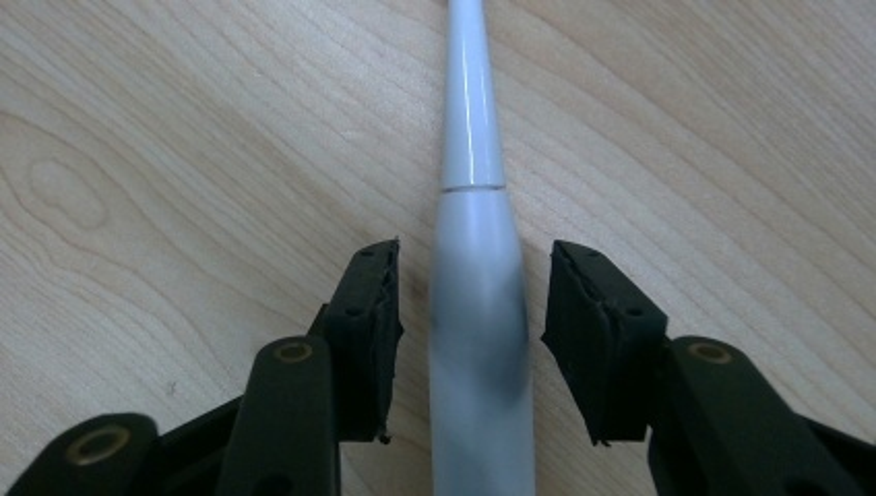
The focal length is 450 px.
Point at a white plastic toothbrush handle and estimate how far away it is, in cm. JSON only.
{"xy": [476, 342], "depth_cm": 8.7}
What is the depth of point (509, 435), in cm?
8.8
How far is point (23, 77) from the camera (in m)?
0.119
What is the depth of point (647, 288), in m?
0.121
